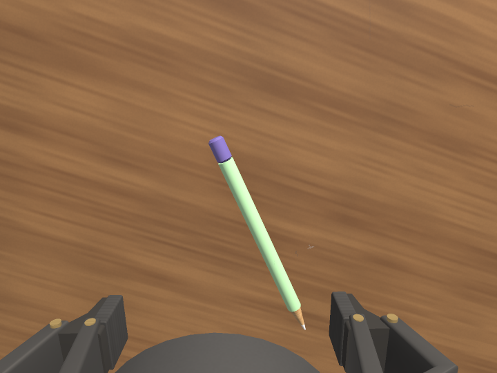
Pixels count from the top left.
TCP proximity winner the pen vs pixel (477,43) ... the pen
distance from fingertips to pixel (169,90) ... 115 mm
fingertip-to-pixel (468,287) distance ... 134 mm
